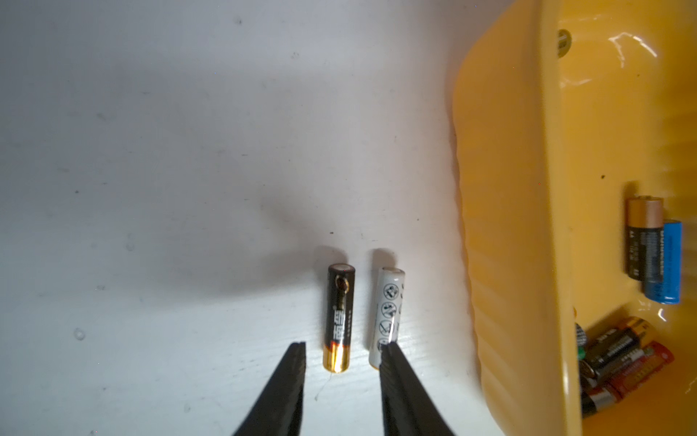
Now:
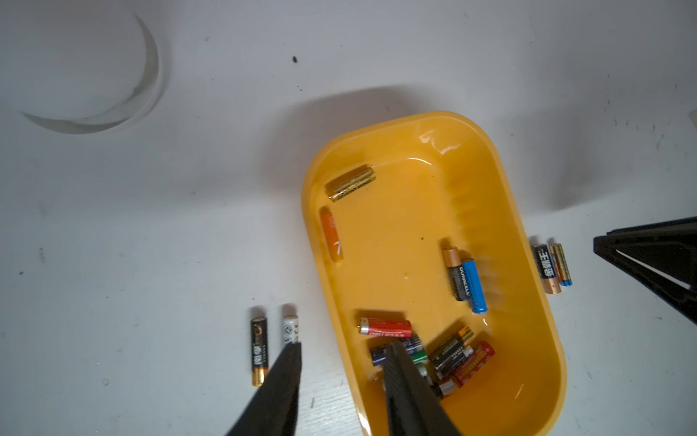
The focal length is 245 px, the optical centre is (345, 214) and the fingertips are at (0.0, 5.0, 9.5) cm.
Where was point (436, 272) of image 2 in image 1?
[610, 233]
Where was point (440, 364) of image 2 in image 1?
[603, 367]
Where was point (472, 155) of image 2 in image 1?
out of view
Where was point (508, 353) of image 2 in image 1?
[687, 363]
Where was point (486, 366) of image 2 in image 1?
[655, 377]
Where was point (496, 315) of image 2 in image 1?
[690, 309]
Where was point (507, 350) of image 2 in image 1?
[687, 359]
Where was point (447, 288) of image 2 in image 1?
[618, 259]
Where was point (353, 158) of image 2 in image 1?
out of view
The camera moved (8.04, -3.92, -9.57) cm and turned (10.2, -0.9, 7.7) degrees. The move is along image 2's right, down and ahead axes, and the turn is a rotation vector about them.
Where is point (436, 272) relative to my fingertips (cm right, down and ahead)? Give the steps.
Same point in image 1: (610, 233)
Lens distortion: small
Corrected for the turn = (610, 233) rotated by (-10.2, 0.9, -7.7) degrees = (626, 241)
Shift in x = 626 - 436 = 190 px
Pixels from centre = 626 - 345 = 281 px
Depth = (focal length * move right - pixels from centre * move ahead) / shift = (245 * 8.04 - 281 * (-9.57)) / 190 = (1969.8 - (-2689.17)) / 190 = 4658.97 / 190 = 24.5 cm
Right of the camera ~ 9.2 cm
Down from the camera ~ 5.5 cm
From the fingertips = (right, down, depth) - fingertips = (9.2, 5.5, 24.5) - (0.0, 5.0, 9.5) = (9.2, 0.5, 15.0) cm
Between the fingers? no
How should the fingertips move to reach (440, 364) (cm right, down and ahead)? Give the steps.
Same point in image 1: (603, 367)
Lens distortion: small
Corrected for the turn = (603, 367) rotated by (-10.2, 0.9, -7.7) degrees = (670, 395)
Shift in x = 670 - 440 = 230 px
Pixels from centre = 670 - 345 = 325 px
Depth = (focal length * move right - pixels from centre * move ahead) / shift = (245 * 8.04 - 325 * (-9.57)) / 230 = (1969.8 - (-3110.25)) / 230 = 5080.05 / 230 = 22.1 cm
Right of the camera ~ 8.6 cm
Down from the camera ~ 12.7 cm
From the fingertips = (right, down, depth) - fingertips = (8.6, 12.7, 22.1) - (0.0, 5.0, 9.5) = (8.6, 7.7, 12.6) cm
Between the fingers? no
